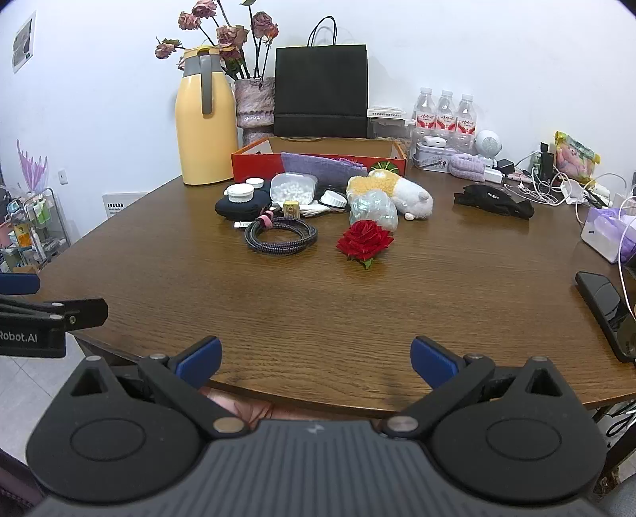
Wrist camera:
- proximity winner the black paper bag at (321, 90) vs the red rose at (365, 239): red rose
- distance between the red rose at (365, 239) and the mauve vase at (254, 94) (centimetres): 62.2
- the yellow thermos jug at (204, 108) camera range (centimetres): 49.6
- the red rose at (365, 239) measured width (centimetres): 4.2
